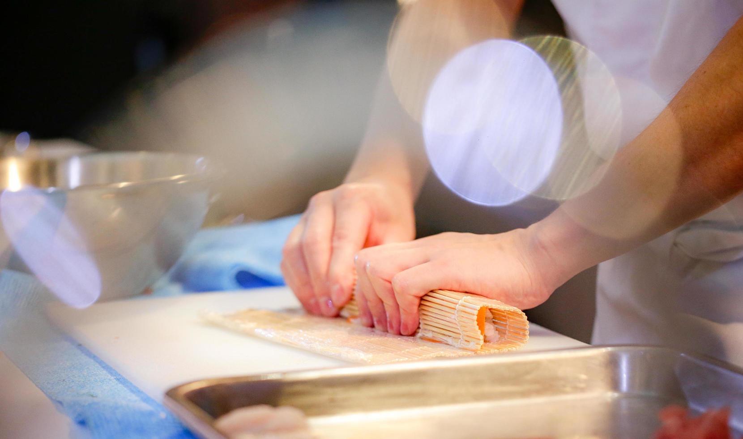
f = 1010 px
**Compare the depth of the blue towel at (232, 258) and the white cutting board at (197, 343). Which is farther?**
The blue towel.

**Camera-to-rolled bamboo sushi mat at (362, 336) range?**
709 millimeters.

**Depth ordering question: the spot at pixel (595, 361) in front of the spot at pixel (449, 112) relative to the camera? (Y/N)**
Y.

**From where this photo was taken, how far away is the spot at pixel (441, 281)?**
673 millimeters.

